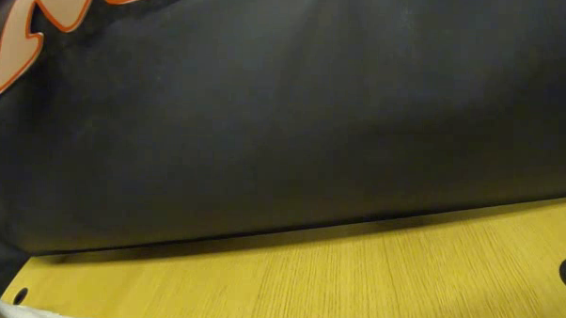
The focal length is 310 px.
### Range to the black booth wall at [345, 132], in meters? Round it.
0.25 meters

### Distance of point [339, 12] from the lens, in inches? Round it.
8 inches

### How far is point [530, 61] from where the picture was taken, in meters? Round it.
0.19 meters

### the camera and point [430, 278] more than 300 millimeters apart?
no

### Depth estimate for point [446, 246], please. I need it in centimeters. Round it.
25 centimeters

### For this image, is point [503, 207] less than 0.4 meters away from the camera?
yes

